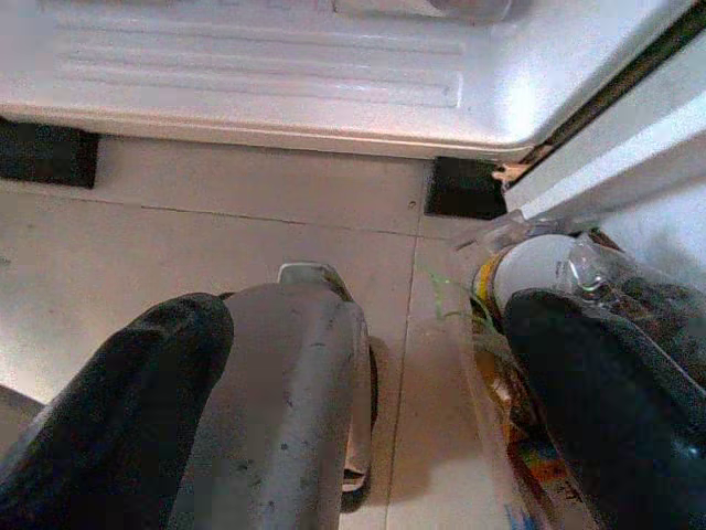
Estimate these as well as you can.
* **point (x=293, y=116) depth value:** 437 mm
* **point (x=432, y=129) depth value:** 426 mm
* **point (x=34, y=184) depth value:** 556 mm
* **point (x=180, y=231) depth value:** 530 mm
* **point (x=419, y=94) depth value:** 427 mm
* **point (x=557, y=421) depth value:** 82 mm
